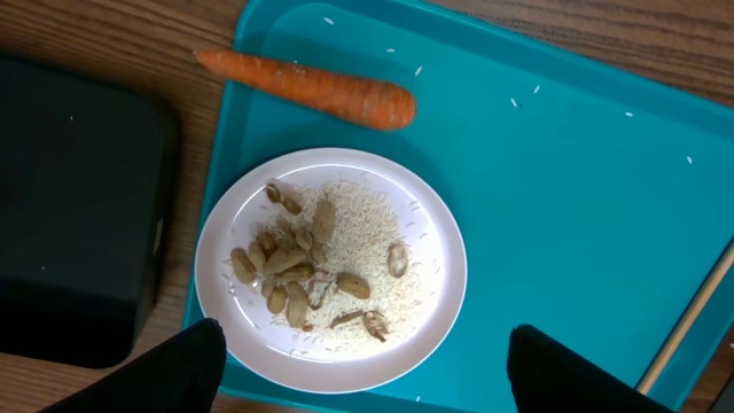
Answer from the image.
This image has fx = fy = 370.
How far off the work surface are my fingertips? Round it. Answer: 17 cm
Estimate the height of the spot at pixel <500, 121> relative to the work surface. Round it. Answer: 0 cm
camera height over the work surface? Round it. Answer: 26 cm
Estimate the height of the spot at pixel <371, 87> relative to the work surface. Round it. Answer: 3 cm
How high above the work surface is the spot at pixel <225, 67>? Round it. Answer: 3 cm
